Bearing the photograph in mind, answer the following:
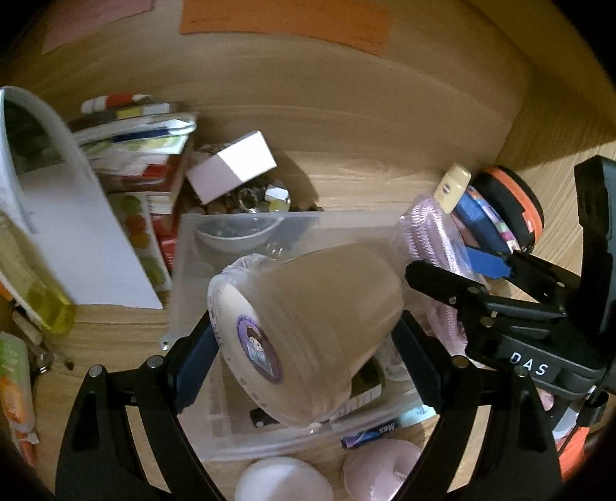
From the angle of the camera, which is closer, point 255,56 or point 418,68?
point 255,56

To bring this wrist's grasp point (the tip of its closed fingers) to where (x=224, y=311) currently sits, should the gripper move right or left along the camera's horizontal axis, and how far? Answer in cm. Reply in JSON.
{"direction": "left", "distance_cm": 3.3}

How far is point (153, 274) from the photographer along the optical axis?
182mm

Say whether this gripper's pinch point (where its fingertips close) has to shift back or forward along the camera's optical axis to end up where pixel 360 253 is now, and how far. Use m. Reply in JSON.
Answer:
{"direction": "back", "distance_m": 0.026}

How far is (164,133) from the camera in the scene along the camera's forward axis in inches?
4.93

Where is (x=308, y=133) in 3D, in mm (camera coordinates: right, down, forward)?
(1, -131, 247)

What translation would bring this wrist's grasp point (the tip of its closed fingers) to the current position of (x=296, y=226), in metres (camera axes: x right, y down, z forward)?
(-0.009, -0.054, 0.066)

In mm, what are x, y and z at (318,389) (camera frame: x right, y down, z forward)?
(4, 45, 66)

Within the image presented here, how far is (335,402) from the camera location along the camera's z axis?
71mm

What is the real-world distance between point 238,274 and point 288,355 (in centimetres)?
3.1

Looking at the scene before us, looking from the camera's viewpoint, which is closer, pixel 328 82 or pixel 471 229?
pixel 328 82

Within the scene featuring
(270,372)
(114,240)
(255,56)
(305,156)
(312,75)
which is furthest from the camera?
(305,156)

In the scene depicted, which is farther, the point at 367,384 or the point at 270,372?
the point at 367,384

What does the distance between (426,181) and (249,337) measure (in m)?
0.38

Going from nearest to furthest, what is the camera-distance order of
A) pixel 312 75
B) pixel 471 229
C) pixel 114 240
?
pixel 114 240 → pixel 312 75 → pixel 471 229

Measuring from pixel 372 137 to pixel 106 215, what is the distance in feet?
0.95

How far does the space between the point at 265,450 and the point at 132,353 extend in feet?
0.50

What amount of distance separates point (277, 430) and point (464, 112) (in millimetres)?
444

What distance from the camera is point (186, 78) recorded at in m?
0.16

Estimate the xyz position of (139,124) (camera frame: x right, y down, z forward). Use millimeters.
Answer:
(-121, -90, 120)

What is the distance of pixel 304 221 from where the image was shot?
0.19 metres

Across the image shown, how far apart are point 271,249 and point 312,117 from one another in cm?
15.1

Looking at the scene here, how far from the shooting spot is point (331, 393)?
0.226 feet

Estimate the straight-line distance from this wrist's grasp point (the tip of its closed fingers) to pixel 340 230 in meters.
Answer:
0.10

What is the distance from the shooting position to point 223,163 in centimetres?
17.4

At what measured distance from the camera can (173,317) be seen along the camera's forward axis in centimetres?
11.1

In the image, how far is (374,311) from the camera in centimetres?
8.9
